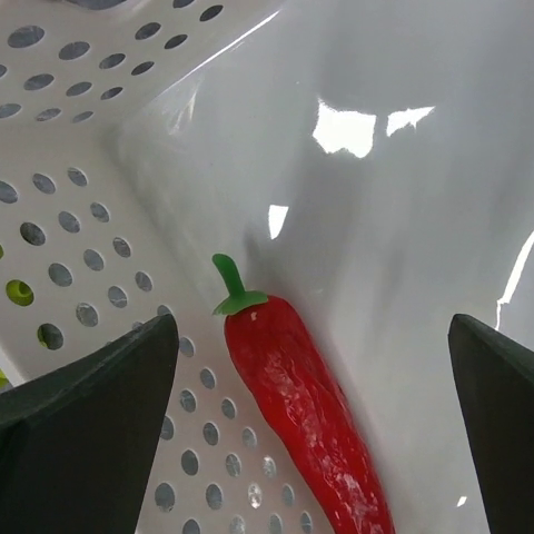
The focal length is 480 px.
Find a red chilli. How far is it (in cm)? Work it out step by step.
Position in the image: (300, 412)
Edge pixels: (263, 416), (333, 378)
Apparent size = sqrt((333 - 263)**2 + (416 - 378)**2) = 80 px
True size ~ 3.0 cm
Distance from the camera = focal length * true size / apparent size = 480 * 3.0 / 80 = 18.0 cm
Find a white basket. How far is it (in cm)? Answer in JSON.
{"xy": [39, 221], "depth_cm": 15.9}
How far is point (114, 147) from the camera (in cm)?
18.8
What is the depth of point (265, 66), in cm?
16.7
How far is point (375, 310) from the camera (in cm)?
18.6
